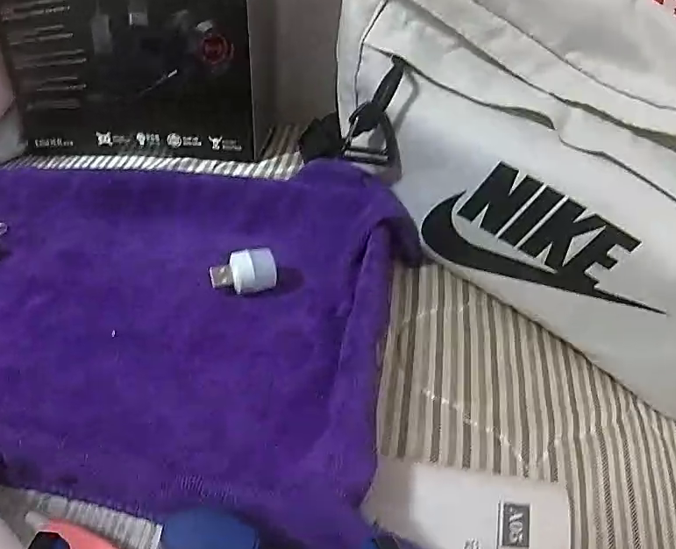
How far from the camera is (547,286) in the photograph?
280 millimetres

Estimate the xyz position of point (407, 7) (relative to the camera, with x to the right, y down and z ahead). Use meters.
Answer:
(0.046, -0.153, 0.280)

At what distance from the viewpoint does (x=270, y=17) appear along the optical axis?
1.347ft

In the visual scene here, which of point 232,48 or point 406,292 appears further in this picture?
point 232,48

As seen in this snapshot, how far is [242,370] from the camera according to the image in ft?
0.845

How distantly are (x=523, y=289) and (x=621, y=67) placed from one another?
14.6 centimetres

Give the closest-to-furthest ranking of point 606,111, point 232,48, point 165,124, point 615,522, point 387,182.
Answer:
point 615,522 → point 606,111 → point 387,182 → point 232,48 → point 165,124

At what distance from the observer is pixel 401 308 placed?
312 millimetres

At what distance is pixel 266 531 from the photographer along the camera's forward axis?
0.572 feet

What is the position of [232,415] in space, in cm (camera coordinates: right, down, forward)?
(-4.8, 6.4, 23.7)

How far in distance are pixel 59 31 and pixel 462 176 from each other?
1.032ft

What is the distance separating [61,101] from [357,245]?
11.21 inches

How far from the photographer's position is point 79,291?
293mm

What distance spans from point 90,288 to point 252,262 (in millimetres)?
99

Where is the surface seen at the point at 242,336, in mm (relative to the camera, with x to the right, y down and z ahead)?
(-50, 32, 276)

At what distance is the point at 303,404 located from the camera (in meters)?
0.246

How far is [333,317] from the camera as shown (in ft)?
0.953

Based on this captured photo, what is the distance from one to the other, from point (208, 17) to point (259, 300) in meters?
0.212

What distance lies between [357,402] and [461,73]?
0.188 m

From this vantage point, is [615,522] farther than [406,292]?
No

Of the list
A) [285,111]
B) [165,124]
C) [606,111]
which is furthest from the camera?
[285,111]

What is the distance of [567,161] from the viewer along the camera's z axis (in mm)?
253

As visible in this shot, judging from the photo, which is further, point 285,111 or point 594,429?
point 285,111
